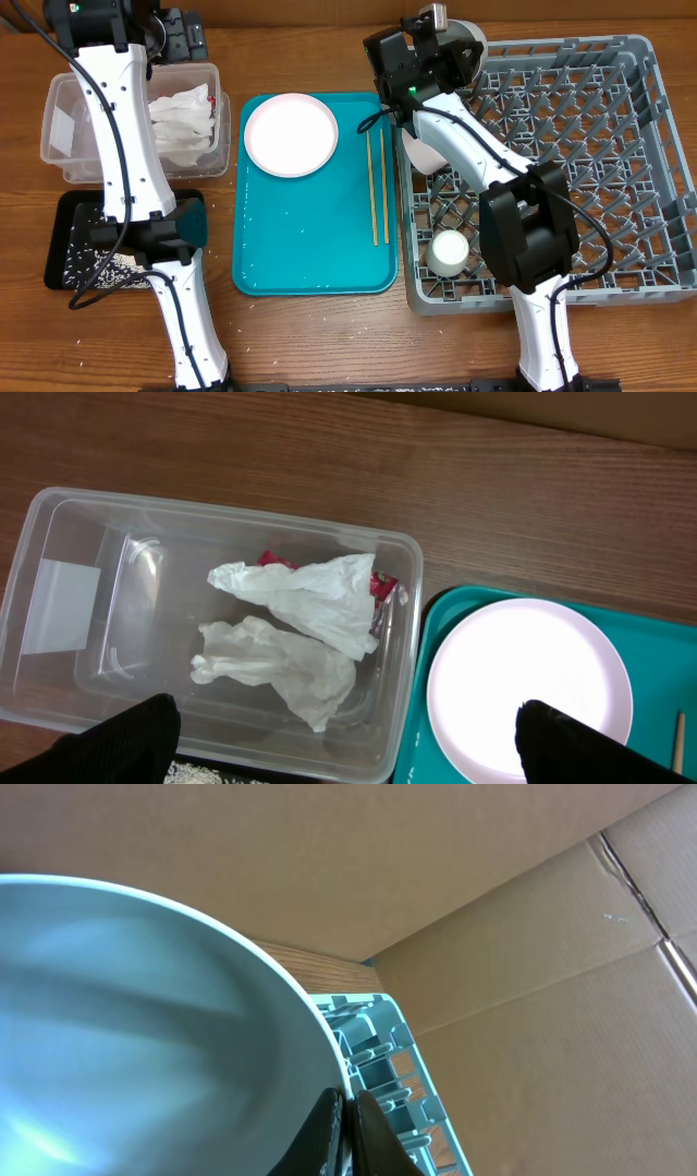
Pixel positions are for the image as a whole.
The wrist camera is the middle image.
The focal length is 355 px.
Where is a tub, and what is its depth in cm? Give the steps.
Pixel: (65, 522)
Endpoints: (189, 755), (228, 507)
Size in pixels = √((228 - 189)² + (755 - 507)²) = 251 px
Actual size ≈ 22.6 cm
Depth = focal length × actual size / size in pixels = 355 × 22.6 / 251 = 32.0 cm
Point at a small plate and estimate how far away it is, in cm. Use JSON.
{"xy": [523, 686], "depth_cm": 34.3}
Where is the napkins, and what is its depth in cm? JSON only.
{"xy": [316, 599], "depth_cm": 31.9}
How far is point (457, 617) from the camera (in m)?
0.356
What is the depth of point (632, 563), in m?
0.354
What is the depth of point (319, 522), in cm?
28.3
